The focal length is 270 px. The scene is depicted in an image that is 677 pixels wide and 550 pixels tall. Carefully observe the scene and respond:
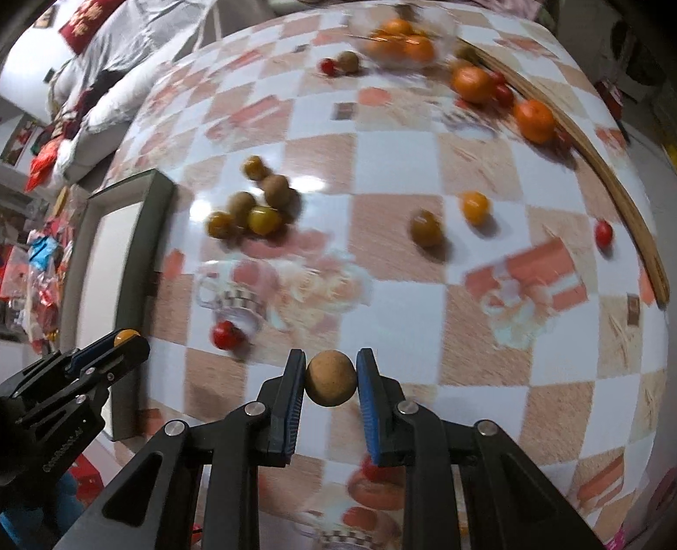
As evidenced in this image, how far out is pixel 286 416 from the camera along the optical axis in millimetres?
69

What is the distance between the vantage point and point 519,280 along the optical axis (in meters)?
0.15

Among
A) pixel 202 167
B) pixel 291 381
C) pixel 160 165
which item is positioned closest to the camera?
pixel 291 381

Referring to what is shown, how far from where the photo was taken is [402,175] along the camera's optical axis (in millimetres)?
186

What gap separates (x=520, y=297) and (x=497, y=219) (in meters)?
0.06

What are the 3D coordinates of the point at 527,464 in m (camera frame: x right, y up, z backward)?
(0.049, -0.047, -0.042)

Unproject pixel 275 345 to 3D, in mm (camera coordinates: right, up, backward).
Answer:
(-44, -49, -178)

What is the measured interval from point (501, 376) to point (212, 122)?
1.242 feet

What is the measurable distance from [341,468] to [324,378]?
0.10 m

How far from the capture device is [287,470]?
15.2 cm

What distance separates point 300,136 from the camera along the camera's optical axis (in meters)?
0.22

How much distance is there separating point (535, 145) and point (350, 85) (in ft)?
0.61

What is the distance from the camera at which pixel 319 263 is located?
184 mm

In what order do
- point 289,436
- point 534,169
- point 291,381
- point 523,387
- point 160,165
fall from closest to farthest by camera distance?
1. point 289,436
2. point 291,381
3. point 523,387
4. point 534,169
5. point 160,165

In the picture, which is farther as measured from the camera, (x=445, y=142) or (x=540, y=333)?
(x=445, y=142)

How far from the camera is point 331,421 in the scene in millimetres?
157

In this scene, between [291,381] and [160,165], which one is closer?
[291,381]

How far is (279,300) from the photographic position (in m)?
0.18

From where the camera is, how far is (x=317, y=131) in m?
0.21

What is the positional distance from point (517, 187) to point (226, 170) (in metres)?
0.26

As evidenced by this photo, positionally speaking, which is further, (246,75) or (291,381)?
(246,75)

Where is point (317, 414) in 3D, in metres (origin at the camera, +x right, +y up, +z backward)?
(-0.013, -0.092, -0.160)

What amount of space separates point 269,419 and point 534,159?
0.820 feet
